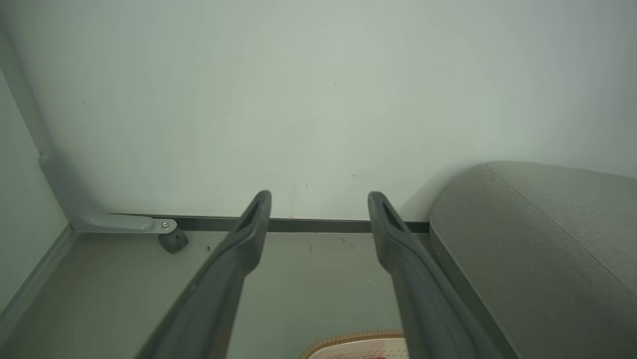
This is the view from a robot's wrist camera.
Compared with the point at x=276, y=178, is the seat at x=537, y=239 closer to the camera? Yes.
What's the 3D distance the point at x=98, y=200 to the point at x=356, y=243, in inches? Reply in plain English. Just about 26.6in.
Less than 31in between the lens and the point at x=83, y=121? Yes.
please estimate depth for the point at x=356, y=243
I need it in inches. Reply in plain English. Depth: 28.9in.
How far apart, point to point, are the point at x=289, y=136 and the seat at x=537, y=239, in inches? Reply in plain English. My estimate is 20.8in.
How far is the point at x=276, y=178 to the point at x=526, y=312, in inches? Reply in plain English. Looks like 22.9in.
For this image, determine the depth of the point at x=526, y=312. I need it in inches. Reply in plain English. The depth is 17.0in.
